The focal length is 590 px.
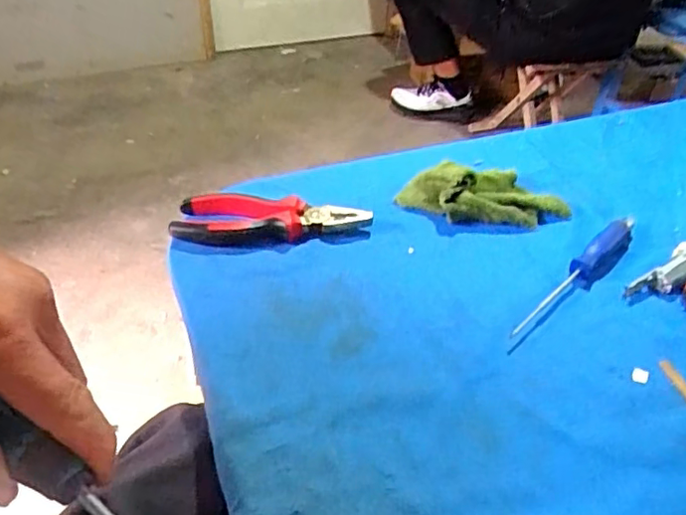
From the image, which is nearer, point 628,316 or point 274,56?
point 628,316

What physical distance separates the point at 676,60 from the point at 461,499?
2.22 m

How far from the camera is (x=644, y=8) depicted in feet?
5.30

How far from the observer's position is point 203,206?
0.51m

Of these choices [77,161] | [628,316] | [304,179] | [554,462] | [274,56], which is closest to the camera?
[554,462]

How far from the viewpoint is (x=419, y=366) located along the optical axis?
39.7 centimetres

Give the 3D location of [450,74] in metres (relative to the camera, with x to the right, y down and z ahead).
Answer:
(0.350, -0.592, 1.957)

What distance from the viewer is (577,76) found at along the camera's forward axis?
1.85 meters

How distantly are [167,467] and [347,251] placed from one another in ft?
0.70

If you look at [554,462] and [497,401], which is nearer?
[554,462]

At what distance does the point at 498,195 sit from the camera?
51.8 centimetres

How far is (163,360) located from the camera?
1204 millimetres

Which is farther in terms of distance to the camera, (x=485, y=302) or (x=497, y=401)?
(x=485, y=302)

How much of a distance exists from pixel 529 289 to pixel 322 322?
0.16 m

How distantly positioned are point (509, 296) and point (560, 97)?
5.547 ft

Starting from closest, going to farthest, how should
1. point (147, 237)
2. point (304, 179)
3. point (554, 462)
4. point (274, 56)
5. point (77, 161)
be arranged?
1. point (554, 462)
2. point (304, 179)
3. point (147, 237)
4. point (77, 161)
5. point (274, 56)

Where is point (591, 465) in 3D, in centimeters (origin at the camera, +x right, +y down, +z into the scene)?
(14.7, 12.3, 34.2)

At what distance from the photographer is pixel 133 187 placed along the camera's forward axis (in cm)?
170.0

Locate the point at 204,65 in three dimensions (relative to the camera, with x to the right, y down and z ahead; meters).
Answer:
(-0.528, -0.731, 2.328)

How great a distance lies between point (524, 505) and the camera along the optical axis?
320mm

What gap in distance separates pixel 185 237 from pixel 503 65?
5.184 ft

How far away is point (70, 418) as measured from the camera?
23.1 centimetres

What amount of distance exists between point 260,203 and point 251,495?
259mm
